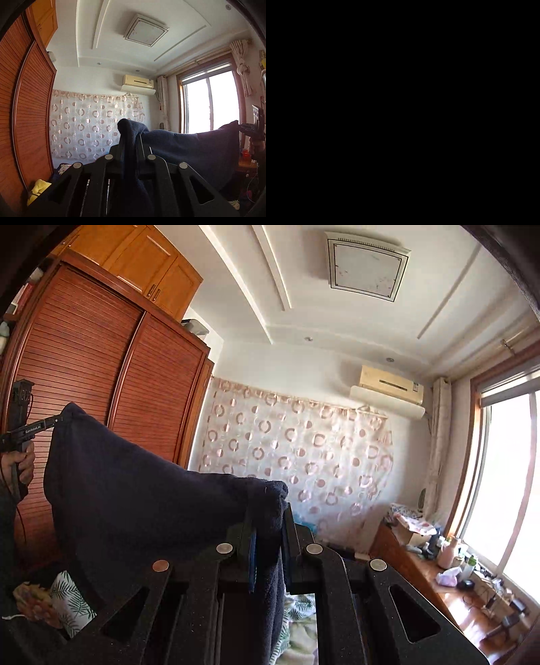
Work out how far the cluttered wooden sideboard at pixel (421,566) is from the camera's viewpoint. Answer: 3.3 ft
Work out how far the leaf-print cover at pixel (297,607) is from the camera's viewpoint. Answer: 2.7 ft
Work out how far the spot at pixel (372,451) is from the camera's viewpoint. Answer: 6.6 ft
